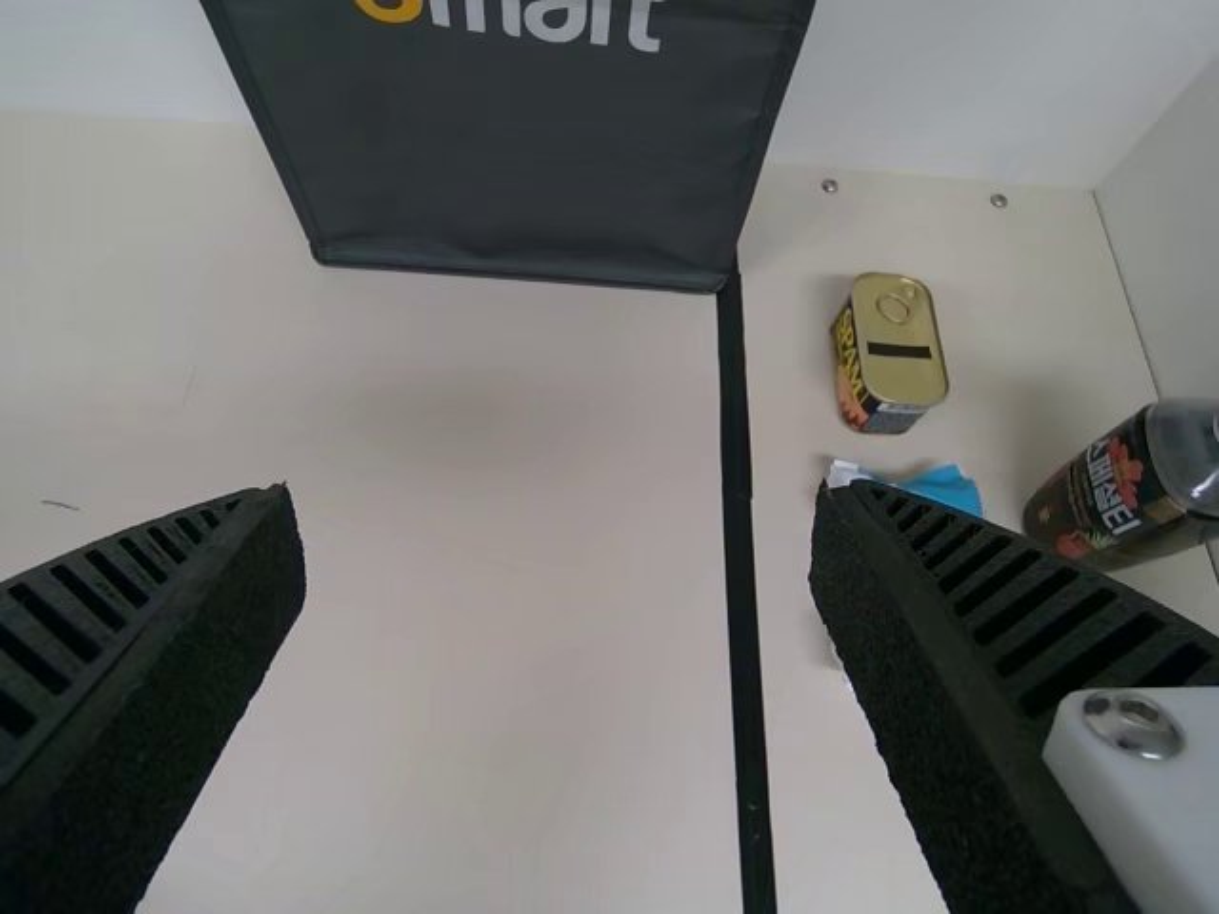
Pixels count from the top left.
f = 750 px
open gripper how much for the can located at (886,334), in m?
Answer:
0.064
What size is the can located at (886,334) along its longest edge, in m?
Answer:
0.109
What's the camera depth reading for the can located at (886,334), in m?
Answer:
0.481
